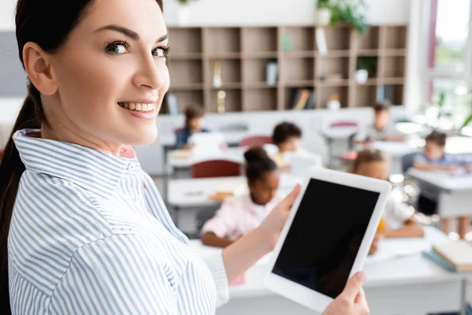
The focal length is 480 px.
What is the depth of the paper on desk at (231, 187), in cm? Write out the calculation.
Endpoints: (216, 190), (247, 189)
True size: about 22.3 cm
Size in the image = sqrt((247 - 216)^2 + (190 - 189)^2) = 31 px
Depth = focal length * true size / size in the image = 480 * 22.3 / 31 = 345.3 cm
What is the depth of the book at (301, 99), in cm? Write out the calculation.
Endpoints: (306, 88), (298, 110)
True size: about 33.7 cm
Size in the image = sqrt((306 - 298)^2 + (110 - 88)^2) = 23 px
Depth = focal length * true size / size in the image = 480 * 33.7 / 23 = 703.3 cm
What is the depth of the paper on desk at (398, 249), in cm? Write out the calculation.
Endpoints: (366, 257), (431, 244)
True size: about 29.9 cm
Size in the image = sqrt((431 - 366)^2 + (257 - 244)^2) = 66 px
Depth = focal length * true size / size in the image = 480 * 29.9 / 66 = 217.5 cm
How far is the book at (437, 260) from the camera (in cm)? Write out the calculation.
Endpoints: (422, 251), (456, 271)
True size: about 16.7 cm
Size in the image = sqrt((456 - 422)^2 + (271 - 251)^2) = 39 px
Depth = focal length * true size / size in the image = 480 * 16.7 / 39 = 205.5 cm
